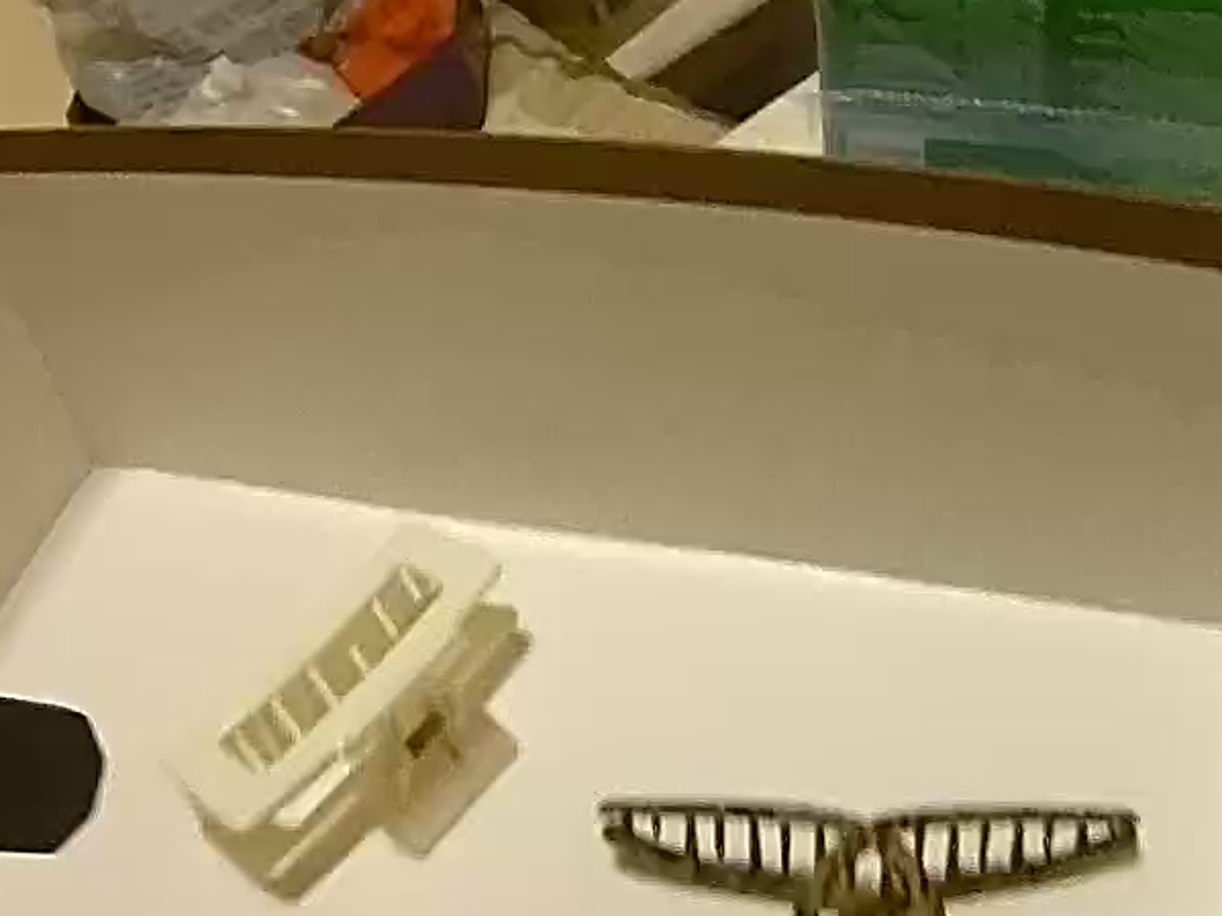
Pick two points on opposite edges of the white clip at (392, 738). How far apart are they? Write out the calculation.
Real span ≈ 5.0 cm
Endpoints: (302, 644), (462, 811)
Apparent span = √((462 - 302)² + (811 - 644)²) = 231 px
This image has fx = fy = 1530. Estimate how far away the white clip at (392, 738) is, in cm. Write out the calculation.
Distance = focal length × real span / apparent span = 1530 × 5.0 / 231 = 33.1 cm
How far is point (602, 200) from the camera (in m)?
0.29
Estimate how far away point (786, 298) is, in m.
0.30
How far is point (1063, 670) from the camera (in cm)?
33.6
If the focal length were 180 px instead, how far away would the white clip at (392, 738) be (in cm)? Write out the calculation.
Distance = focal length × real span / apparent span = 180 × 5.0 / 231 = 3.9 cm
